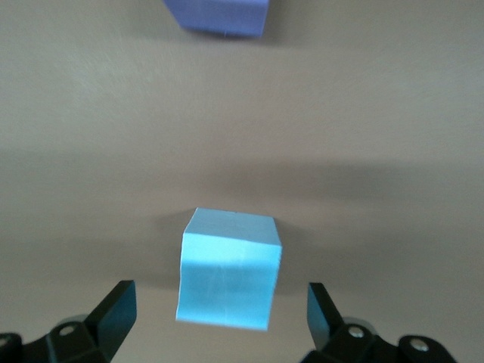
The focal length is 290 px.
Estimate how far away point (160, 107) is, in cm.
22.1
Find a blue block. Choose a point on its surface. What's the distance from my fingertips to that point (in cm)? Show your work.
Where the fingertips would meet: pixel (224, 289), depth ≈ 16.4 cm
Blue block: pixel (229, 268), depth ≈ 17.5 cm
Ahead = object depth - fingertip depth = 17.5 - 16.4 = 1.1 cm
Right of the fingertips ≈ 0.2 cm
Down from the fingertips ≈ -0.9 cm
Distance = √(ahead² + right² + down²) = √(1.1² + 0.2² + (-0.9)²) = 1.4 cm
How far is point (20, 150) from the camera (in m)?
0.225
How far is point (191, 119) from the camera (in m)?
0.223
